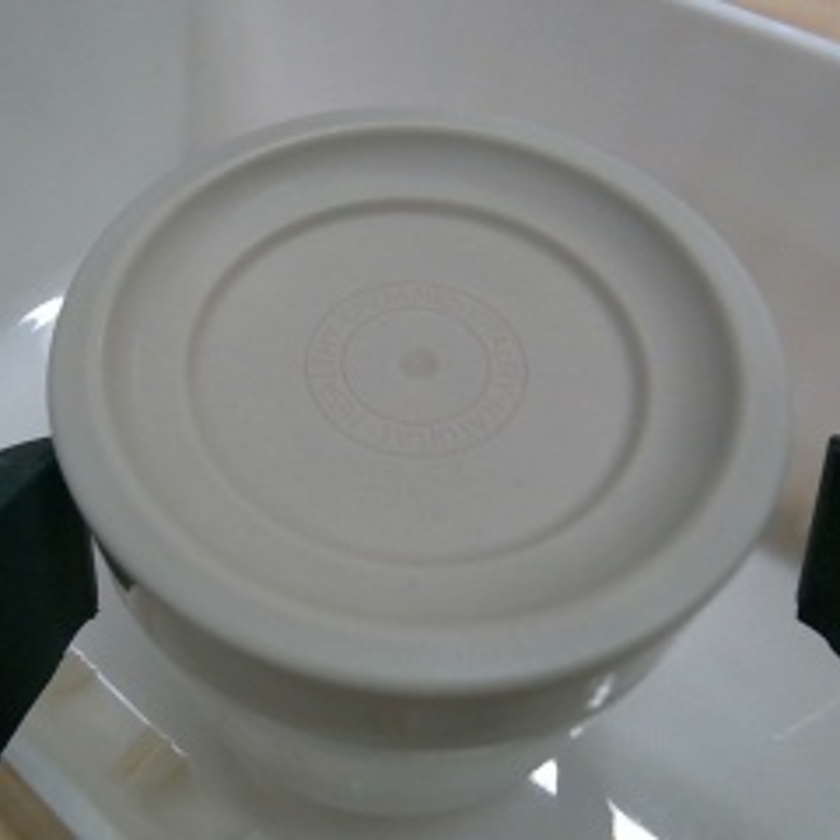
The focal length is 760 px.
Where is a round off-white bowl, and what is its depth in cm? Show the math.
Position in the image: (418, 372)
Edge pixels: (144, 619), (703, 220)
Apparent size = √((703 − 144)² + (619 − 220)²) = 687 px
Physical size ≈ 8.0 cm
Distance = focal length × physical size / apparent size = 760 × 8.0 / 687 = 8.9 cm
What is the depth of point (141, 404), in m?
0.082
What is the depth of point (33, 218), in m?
0.187
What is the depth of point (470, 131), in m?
0.105
